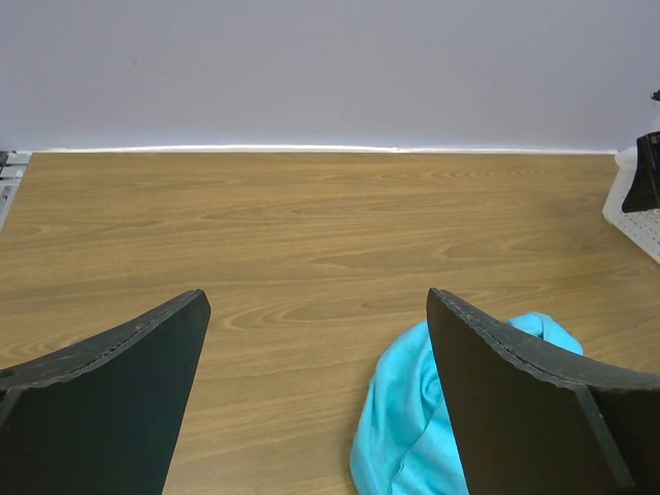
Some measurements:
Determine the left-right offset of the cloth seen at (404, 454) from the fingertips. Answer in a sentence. The sideways correction needed to align the end effector with the cloth seen at (404, 454) is 6.9 centimetres to the right.
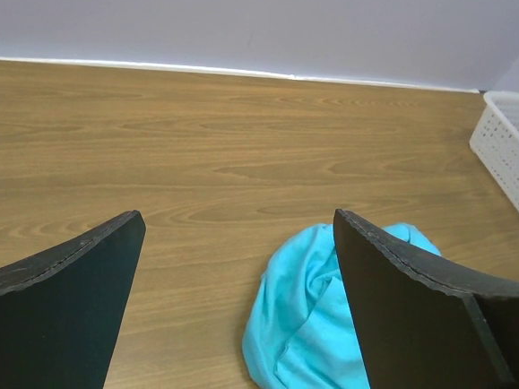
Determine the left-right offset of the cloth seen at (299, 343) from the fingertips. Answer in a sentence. The sideways correction needed to align the end effector with the cloth seen at (299, 343) is 5.5 centimetres to the right.
